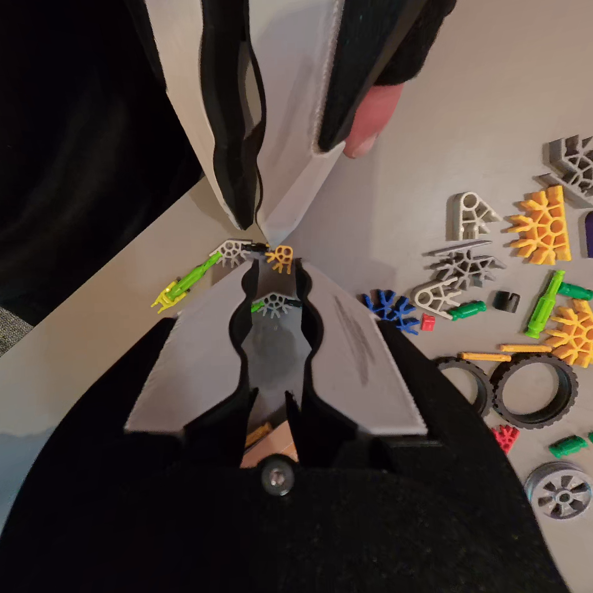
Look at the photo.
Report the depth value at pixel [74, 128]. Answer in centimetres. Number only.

13.4

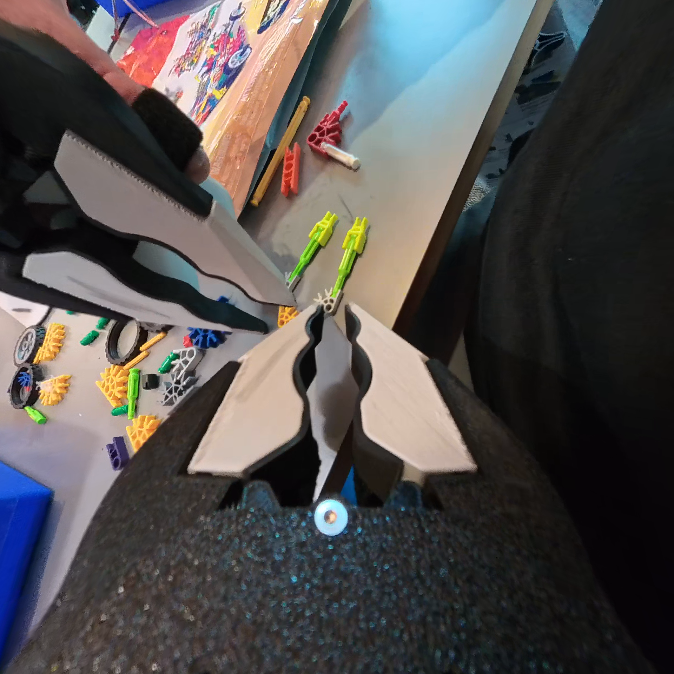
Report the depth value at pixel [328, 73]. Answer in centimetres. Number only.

20.7

